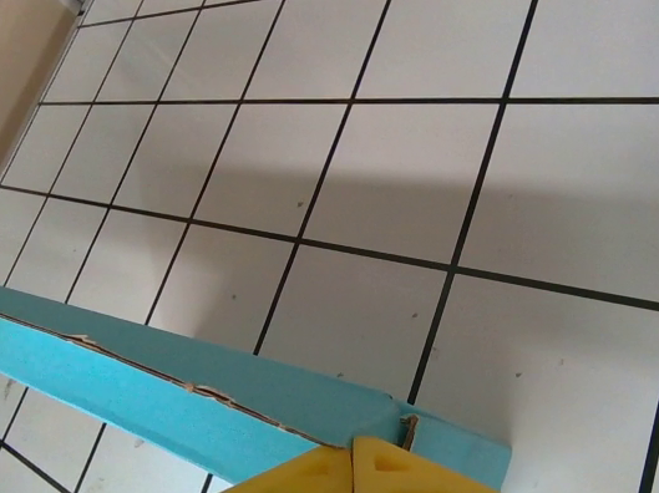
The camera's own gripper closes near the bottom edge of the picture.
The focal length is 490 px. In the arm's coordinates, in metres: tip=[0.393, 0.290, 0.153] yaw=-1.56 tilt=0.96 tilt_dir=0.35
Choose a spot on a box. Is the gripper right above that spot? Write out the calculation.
Box: at (168, 384)
Going straight down, the gripper lands at: (497, 489)
Gap right in the image ≈ -0.049 m
Gap up in the image ≈ 0.022 m
Image right, in the arm's axes = (cos(yaw), sin(yaw)) = (cos(-1.56), sin(-1.56)) = (0.011, -1.000)
Image up, in the arm's axes = (-sin(yaw), cos(yaw)) = (1.000, 0.011)
Move = gap right × image right + gap up × image up = -0.049 × (0.011, -1.000) + 0.022 × (1.000, 0.011) = (0.021, 0.049) m
New position = tip + move = (0.393, 0.290) + (0.021, 0.049) = (0.414, 0.339) m
Length of the move = √(0.021² + 0.049²) = 0.053 m
Lined up (within 0.02 m)? 0.053 ≥ 0.02, so no
